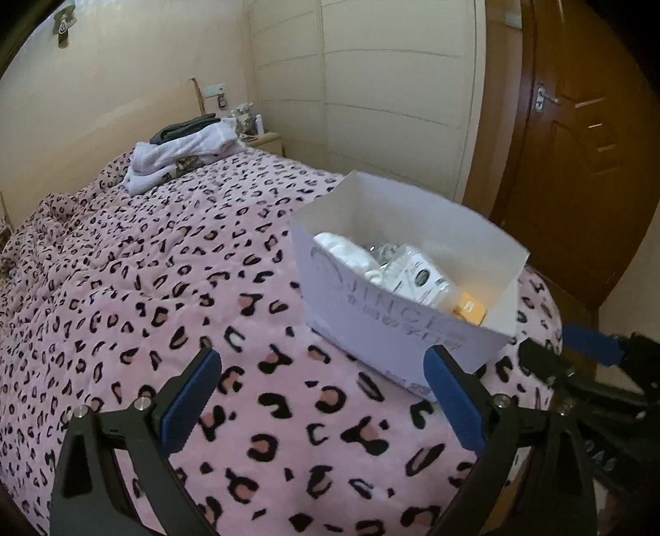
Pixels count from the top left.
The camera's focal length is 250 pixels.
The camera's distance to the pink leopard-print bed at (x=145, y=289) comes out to 15.0 inches.
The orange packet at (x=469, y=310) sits 9.4 inches from the camera.
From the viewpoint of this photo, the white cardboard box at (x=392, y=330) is 7.6 inches away.
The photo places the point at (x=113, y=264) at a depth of 16.7 inches.
